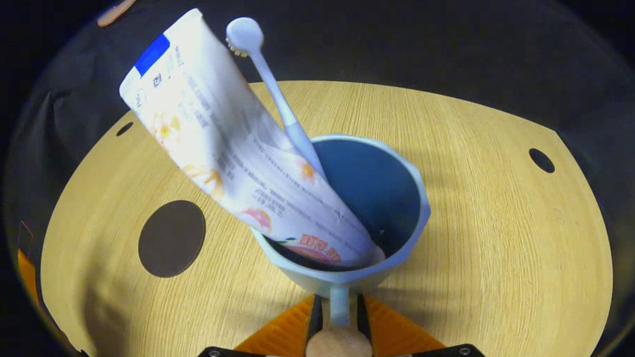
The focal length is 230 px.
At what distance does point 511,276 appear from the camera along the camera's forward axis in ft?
0.422

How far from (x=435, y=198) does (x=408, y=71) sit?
0.241 m

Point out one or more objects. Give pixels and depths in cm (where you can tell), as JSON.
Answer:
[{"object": "wooden desktop", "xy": [502, 238], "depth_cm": 15.6}, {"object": "round wooden knob", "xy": [338, 351]}, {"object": "single blue cup", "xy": [376, 204]}]

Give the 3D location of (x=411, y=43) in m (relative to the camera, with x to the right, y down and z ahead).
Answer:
(0.127, -0.229, 0.249)

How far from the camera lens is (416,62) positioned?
277 millimetres

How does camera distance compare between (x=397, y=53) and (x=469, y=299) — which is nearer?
(x=469, y=299)

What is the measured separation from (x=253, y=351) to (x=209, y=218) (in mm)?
158

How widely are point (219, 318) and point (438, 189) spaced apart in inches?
9.62

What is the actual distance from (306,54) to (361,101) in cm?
13.0

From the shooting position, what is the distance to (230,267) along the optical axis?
6.49 inches

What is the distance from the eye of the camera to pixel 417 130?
26.4cm

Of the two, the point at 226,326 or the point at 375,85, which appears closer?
the point at 226,326

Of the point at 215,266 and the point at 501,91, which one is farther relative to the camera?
the point at 501,91

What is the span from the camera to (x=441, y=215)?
184mm

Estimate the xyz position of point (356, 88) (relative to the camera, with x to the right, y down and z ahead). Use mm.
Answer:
(61, -171, 339)

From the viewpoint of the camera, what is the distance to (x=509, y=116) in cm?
27.9

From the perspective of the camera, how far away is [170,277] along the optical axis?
0.158 m

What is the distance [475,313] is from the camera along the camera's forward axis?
0.380 feet
